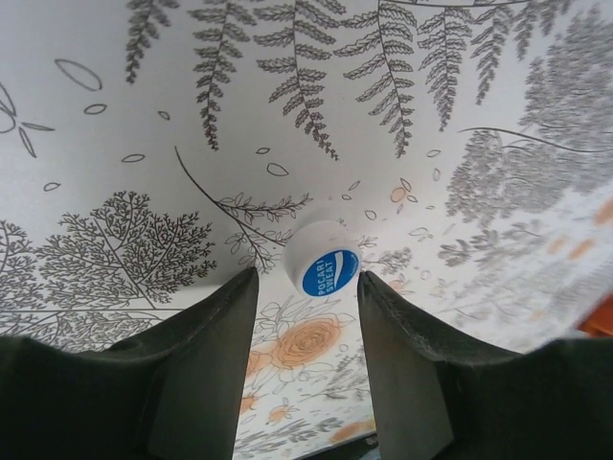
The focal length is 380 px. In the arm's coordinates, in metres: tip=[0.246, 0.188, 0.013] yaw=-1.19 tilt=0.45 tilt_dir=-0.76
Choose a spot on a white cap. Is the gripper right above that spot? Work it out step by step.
White cap: pixel (323, 260)
Where the gripper would land: (303, 276)
Gap right in the picture ≈ 0.006 m
Gap up in the picture ≈ 0.010 m
Picture right, in the arm's axes = (cos(yaw), sin(yaw)) = (cos(-1.19), sin(-1.19)) = (0.372, -0.928)
Picture up, in the arm's axes = (-sin(yaw), cos(yaw)) = (0.928, 0.372)
Move = gap right × picture right + gap up × picture up = 0.006 × (0.372, -0.928) + 0.010 × (0.928, 0.372) = (0.012, -0.002) m
Goal = tip + move = (0.246, 0.188) + (0.012, -0.002) = (0.258, 0.186) m
Distance to move = √(0.012² + (-0.002)²) = 0.012 m
Lined up (within 0.02 m)? 0.012 < 0.02, so yes
